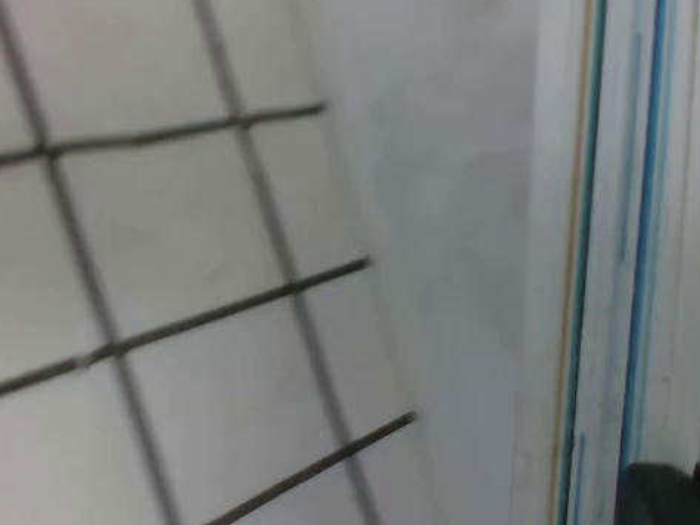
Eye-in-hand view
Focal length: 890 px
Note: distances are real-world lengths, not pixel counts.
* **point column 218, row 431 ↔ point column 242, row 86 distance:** 0.09 metres
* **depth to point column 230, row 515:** 0.20 metres
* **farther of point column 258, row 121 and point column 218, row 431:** point column 258, row 121
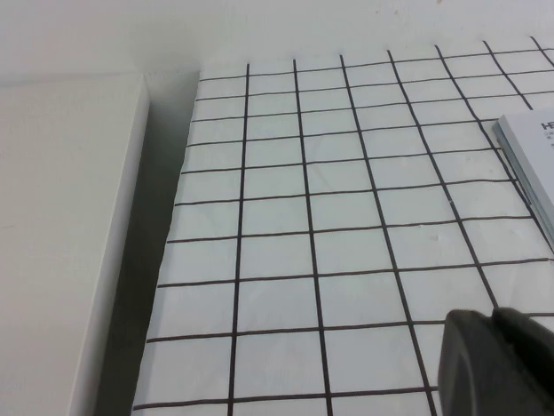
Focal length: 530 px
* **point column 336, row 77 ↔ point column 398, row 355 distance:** 0.32 metres
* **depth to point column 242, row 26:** 0.55 metres
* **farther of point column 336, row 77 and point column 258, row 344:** point column 336, row 77
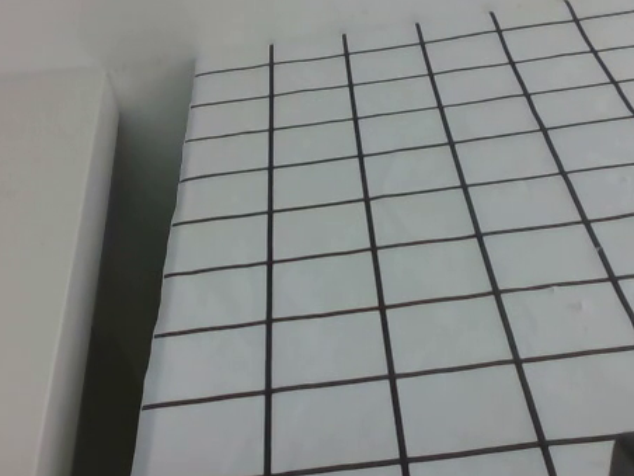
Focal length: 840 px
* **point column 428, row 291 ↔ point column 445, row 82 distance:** 0.19 metres
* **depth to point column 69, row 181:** 0.48 metres
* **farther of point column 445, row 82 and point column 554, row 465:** point column 445, row 82
